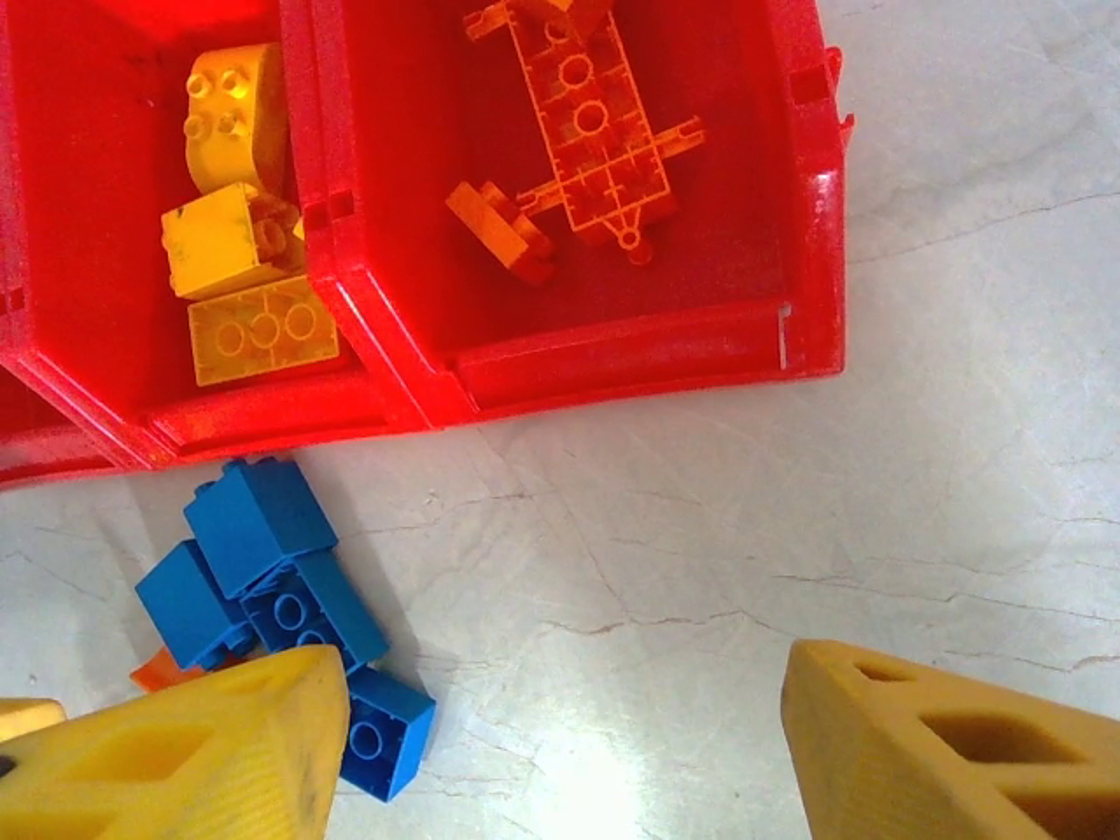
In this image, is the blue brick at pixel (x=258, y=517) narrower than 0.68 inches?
no
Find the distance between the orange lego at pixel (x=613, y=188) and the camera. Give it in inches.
8.1 inches
